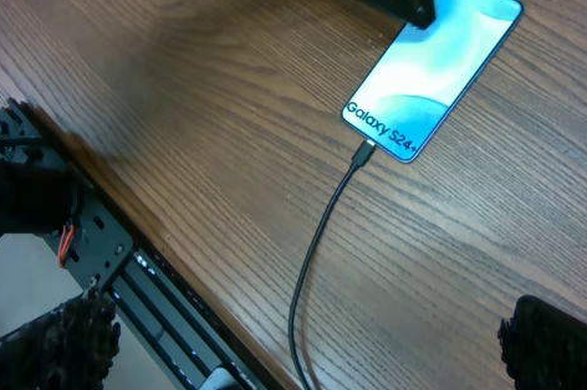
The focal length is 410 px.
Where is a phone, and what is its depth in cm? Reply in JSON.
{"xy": [429, 65], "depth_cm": 33.2}
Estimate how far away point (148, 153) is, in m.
0.407
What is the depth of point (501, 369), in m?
0.289
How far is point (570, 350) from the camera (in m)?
0.074
